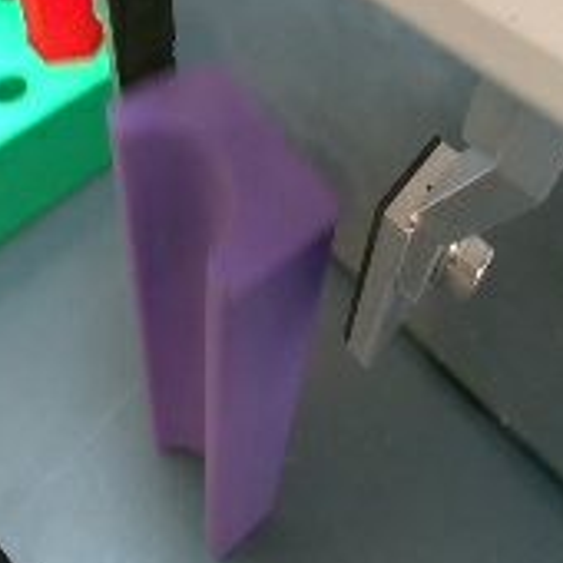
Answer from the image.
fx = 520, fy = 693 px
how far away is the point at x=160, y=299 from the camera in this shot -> 17.8 centimeters.
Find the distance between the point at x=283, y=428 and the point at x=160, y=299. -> 5.6 centimeters.
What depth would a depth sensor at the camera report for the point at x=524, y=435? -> 26.9 centimeters.
